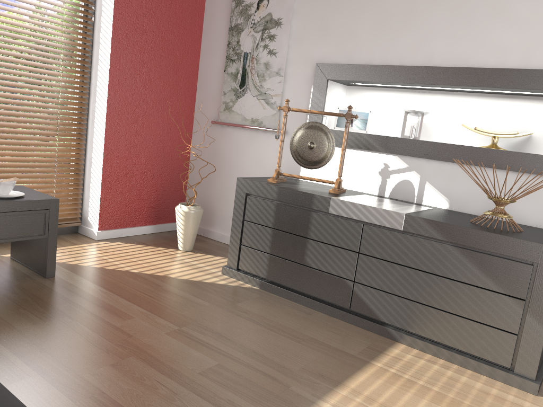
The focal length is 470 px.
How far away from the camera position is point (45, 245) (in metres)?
2.44

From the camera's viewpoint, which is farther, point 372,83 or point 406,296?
point 372,83

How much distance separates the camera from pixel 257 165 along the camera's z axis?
11.2 feet

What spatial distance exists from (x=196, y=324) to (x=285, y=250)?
2.28 feet

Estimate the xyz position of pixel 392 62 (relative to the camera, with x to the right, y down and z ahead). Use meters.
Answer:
(0.71, -0.83, 2.78)

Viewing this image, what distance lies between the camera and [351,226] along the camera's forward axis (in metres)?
2.37

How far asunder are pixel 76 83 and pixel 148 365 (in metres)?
2.14

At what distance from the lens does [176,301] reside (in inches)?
93.5

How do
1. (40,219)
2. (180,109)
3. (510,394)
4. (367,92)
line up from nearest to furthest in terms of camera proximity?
1. (510,394)
2. (40,219)
3. (367,92)
4. (180,109)

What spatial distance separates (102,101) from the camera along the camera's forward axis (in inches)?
125

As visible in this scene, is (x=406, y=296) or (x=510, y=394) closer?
(x=510, y=394)

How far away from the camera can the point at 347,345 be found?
6.97ft

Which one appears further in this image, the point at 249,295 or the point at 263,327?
the point at 249,295

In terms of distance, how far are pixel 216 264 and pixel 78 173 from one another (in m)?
1.19

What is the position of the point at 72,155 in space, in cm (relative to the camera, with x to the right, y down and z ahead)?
(-136, -33, 322)

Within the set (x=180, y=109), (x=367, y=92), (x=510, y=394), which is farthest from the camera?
(x=180, y=109)

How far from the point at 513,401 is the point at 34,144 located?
294 centimetres

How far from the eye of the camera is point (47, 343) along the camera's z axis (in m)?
1.81

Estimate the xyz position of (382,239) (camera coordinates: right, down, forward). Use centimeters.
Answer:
(54, 18, 227)

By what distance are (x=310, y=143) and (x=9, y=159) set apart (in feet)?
6.05

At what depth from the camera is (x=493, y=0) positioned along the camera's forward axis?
2434 millimetres

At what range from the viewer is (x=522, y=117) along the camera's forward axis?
8.54ft

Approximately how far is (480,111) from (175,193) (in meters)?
2.29
